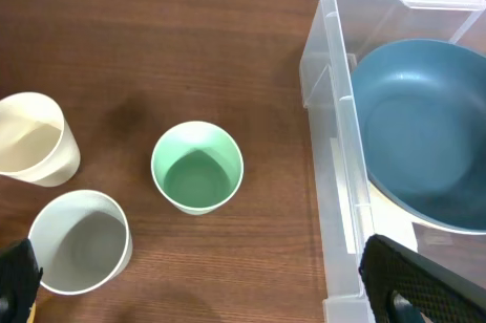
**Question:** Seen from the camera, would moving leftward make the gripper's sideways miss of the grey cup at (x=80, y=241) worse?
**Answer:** no

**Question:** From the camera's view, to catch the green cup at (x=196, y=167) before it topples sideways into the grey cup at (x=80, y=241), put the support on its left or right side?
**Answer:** left

